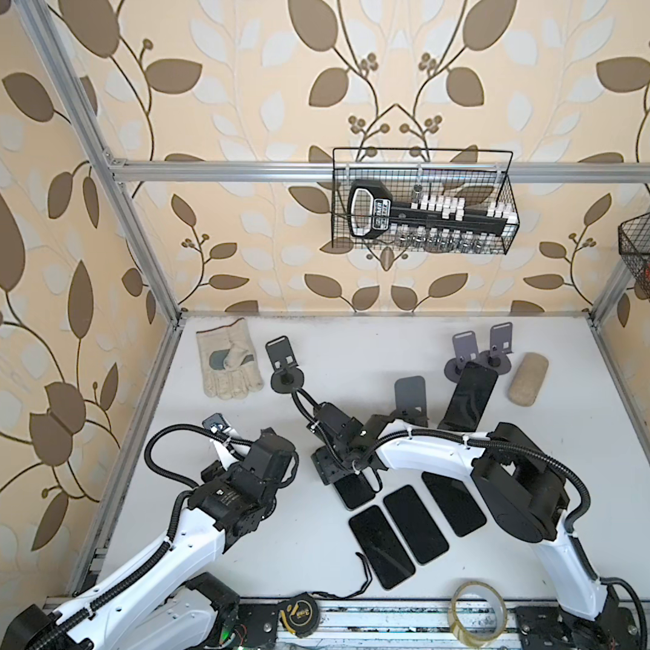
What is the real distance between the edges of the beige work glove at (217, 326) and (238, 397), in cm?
24.0
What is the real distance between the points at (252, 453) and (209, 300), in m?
0.720
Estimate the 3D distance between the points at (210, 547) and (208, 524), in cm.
2.7
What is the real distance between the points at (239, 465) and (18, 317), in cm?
44.4
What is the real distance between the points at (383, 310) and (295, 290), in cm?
25.2
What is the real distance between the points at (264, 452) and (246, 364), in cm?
51.6
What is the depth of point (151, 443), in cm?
70.5
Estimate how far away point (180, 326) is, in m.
1.245
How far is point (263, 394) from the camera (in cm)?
107.5
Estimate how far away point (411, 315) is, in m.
1.249
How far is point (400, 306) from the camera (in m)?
1.254
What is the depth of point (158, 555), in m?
0.495
